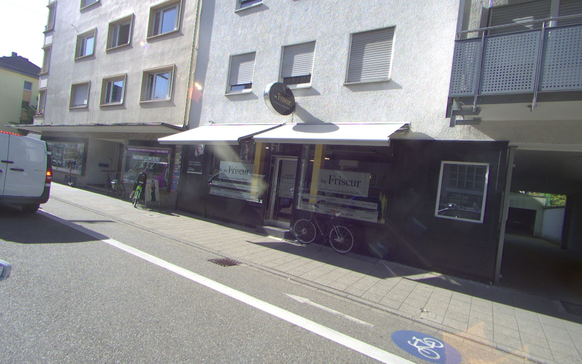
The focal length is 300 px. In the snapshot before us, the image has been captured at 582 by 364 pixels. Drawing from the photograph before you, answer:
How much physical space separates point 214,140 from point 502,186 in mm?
6576

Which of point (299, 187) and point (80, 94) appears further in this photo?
point (80, 94)

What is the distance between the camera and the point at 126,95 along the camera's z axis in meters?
14.0

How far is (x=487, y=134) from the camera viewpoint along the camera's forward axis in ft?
20.2

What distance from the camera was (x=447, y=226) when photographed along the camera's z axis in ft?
21.2

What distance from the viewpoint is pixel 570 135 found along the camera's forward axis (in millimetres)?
5487

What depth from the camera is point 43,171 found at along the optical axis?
7363mm

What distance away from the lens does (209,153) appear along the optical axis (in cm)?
1076

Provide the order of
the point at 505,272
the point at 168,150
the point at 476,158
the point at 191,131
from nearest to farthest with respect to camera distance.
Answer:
the point at 476,158 → the point at 505,272 → the point at 191,131 → the point at 168,150

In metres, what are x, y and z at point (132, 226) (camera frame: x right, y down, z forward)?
(-4.33, 0.96, 8.12)

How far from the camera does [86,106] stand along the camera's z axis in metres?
16.3

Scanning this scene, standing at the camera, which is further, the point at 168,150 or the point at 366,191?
the point at 168,150

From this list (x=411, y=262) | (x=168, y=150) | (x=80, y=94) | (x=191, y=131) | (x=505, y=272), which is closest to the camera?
(x=411, y=262)

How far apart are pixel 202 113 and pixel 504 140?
365 inches

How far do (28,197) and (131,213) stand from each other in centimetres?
297

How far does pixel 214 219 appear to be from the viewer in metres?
10.3

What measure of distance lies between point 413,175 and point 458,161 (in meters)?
0.94

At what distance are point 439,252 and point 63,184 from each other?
60.4 ft

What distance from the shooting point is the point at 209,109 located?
1087 cm

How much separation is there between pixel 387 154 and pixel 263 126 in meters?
3.79

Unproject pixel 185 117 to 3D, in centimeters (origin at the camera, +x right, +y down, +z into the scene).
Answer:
(-407, -268, 1142)

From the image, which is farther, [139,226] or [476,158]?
[139,226]

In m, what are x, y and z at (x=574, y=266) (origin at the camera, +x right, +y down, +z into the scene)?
(9.46, 2.47, 10.03)
